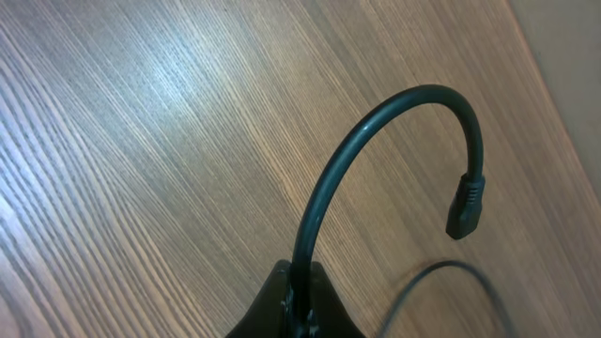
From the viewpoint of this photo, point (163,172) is 0.271 m away.
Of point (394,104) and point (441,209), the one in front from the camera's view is point (394,104).
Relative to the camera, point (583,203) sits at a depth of 0.418 m.
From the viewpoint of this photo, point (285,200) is 0.301 m away.
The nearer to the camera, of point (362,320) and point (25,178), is point (25,178).
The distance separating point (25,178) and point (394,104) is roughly 0.291 m.
